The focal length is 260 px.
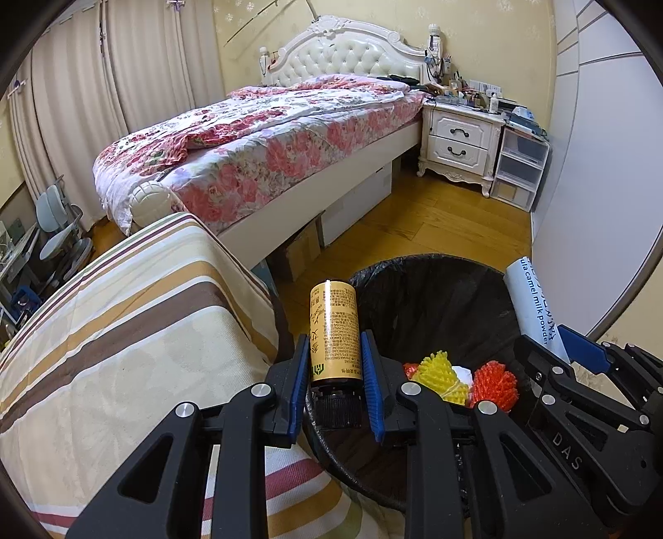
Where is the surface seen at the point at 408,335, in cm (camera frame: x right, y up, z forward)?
(9.8, -7.5, 32.4)

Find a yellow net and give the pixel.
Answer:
[441,375]

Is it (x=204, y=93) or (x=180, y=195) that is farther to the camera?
(x=204, y=93)

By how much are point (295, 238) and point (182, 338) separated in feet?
2.615

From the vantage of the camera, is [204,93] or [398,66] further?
[204,93]

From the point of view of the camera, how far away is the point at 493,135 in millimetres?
1130

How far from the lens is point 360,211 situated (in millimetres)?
1278

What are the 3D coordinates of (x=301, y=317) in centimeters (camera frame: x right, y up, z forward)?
(-12.4, -14.1, 92.1)

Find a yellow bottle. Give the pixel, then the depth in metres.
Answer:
(334, 328), 0.110 metres

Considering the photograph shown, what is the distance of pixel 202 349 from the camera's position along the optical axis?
0.145 m

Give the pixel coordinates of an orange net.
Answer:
[495,386]

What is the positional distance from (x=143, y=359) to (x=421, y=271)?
0.292 meters

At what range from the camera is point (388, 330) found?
321mm

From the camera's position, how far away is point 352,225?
127.2cm

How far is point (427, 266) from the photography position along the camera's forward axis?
28.6 cm

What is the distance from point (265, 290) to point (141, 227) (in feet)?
1.069

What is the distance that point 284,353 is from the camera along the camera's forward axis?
1.209ft

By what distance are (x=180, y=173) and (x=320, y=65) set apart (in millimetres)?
2081

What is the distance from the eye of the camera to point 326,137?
2.539 ft

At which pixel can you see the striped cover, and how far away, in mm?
(124, 324), 158 mm

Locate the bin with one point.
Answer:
(414, 265)

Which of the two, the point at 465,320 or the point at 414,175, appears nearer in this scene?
the point at 465,320
